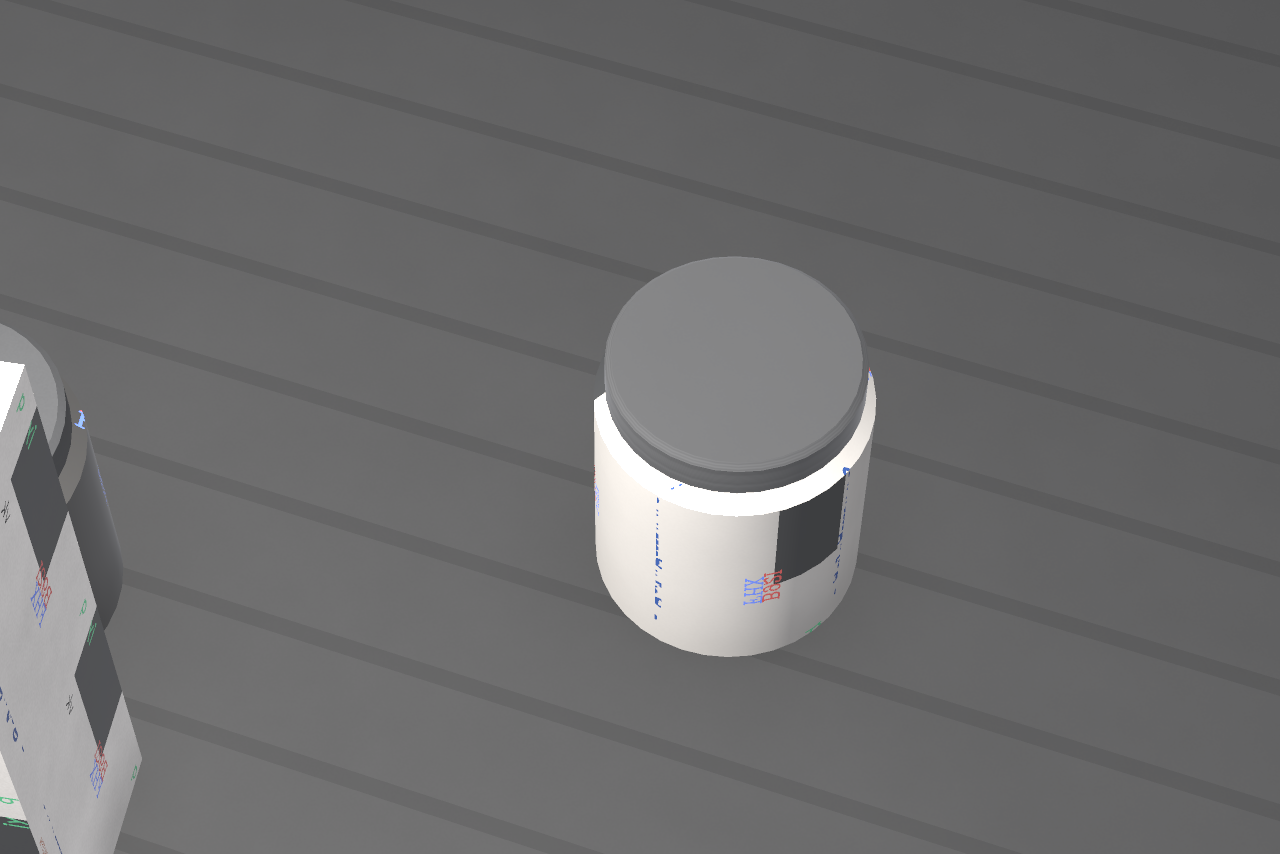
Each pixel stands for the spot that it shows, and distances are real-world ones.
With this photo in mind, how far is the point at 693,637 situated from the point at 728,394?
97 millimetres

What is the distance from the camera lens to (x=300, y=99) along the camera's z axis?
3.345ft

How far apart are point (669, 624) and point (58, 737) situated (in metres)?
0.197

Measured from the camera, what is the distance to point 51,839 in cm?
78.3

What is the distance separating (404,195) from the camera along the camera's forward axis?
0.995m

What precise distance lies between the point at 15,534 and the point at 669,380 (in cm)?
20.1

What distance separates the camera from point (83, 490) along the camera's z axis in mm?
839

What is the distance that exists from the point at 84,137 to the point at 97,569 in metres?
0.205

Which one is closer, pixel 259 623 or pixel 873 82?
pixel 259 623

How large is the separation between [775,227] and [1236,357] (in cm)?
16.3

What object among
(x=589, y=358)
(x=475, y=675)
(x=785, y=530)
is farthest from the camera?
(x=589, y=358)

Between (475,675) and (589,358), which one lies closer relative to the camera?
(475,675)

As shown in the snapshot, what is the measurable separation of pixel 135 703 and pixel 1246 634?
348mm

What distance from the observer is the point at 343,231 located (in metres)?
0.986

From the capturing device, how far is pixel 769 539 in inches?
32.70

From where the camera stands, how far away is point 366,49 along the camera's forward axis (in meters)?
1.033

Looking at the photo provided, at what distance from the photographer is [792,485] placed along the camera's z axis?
2.686 feet

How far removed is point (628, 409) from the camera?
814mm

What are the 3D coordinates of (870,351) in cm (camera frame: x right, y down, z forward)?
(7.7, -2.5, 95.8)

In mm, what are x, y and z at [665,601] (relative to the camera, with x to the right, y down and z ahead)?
(8, 53, 867)

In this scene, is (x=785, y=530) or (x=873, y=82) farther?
(x=873, y=82)

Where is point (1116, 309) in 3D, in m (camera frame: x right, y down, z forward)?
(0.162, -0.040, 0.969)

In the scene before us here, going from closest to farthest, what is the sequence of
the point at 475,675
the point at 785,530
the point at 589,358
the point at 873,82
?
the point at 785,530 → the point at 475,675 → the point at 589,358 → the point at 873,82
